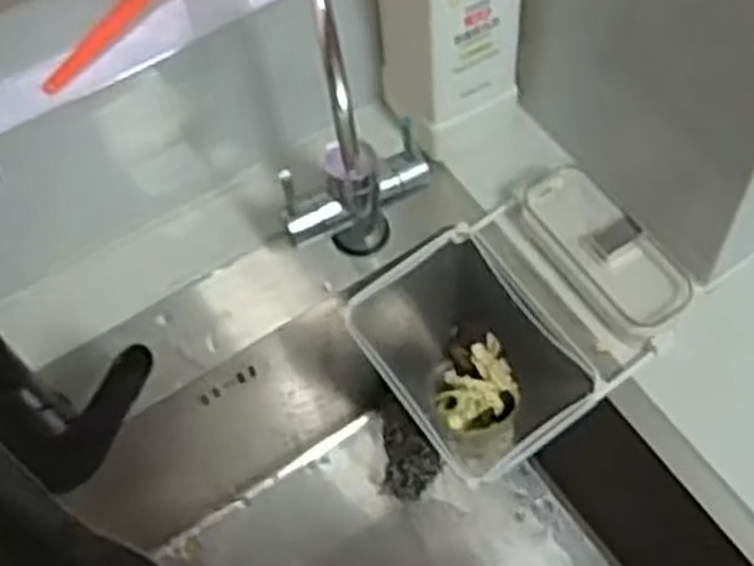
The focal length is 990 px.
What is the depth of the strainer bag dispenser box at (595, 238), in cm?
70.2
